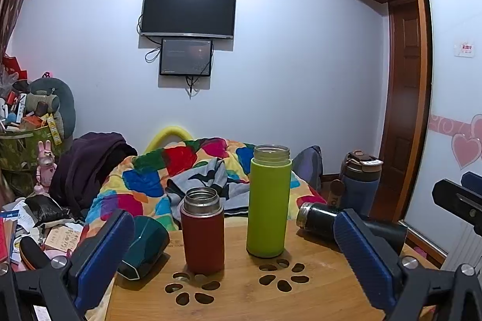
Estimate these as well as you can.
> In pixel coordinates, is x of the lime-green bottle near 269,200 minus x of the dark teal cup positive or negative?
positive
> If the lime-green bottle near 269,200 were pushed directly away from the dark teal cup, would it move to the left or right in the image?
right
